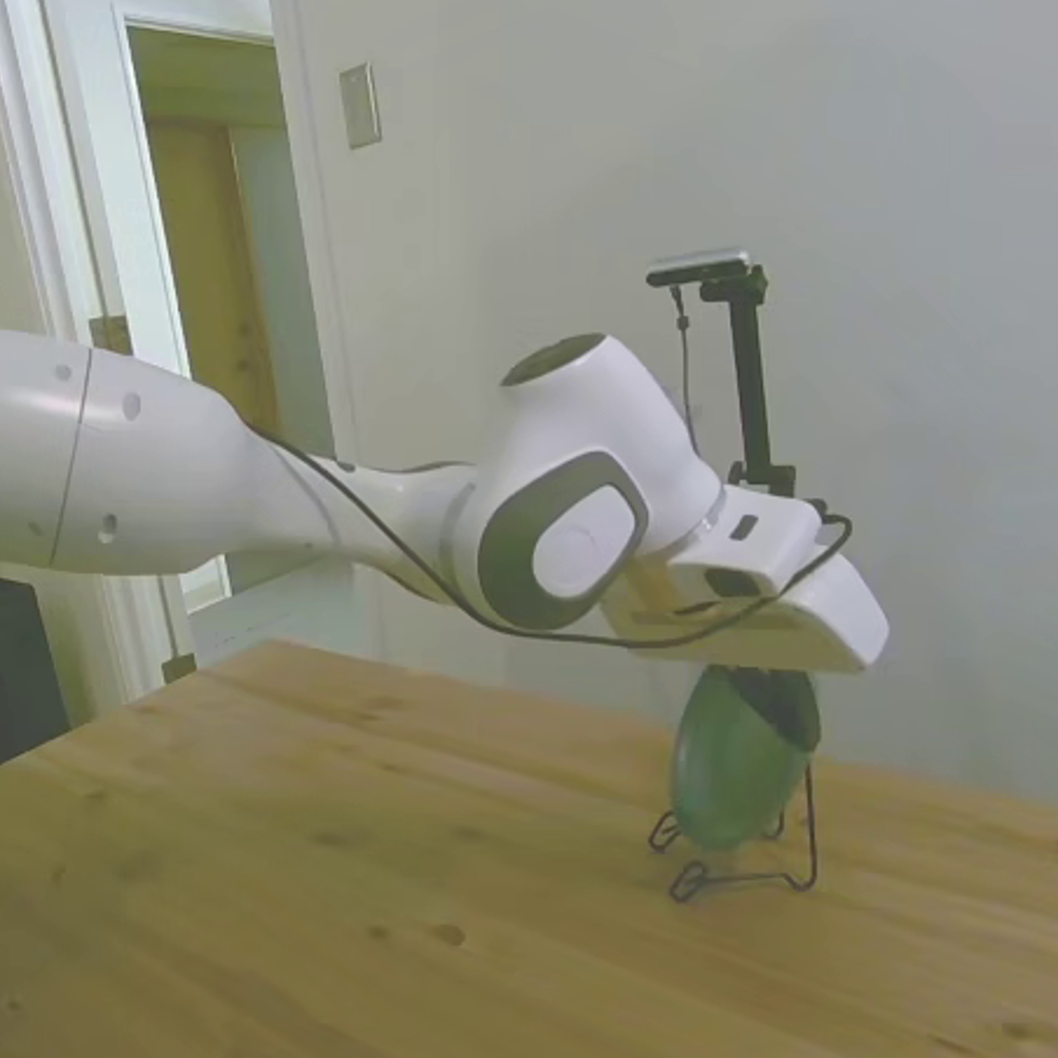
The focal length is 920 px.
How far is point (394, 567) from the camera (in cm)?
60.5
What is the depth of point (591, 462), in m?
0.51
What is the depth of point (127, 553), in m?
0.42
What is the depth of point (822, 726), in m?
0.65
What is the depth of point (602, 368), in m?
0.52
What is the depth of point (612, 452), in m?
0.52
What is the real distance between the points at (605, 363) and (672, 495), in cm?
8.9
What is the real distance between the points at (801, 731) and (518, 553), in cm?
29.0
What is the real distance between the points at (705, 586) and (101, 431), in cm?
35.4
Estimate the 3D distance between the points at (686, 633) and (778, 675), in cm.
6.4
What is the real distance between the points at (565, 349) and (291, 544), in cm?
20.0
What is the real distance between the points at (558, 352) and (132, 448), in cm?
25.1
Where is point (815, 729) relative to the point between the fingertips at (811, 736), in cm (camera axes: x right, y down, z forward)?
-0.2, -0.7, -1.2
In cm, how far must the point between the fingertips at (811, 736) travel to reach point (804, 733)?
2.1
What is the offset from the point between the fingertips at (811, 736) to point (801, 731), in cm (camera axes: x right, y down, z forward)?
-1.4, -0.7, -1.7
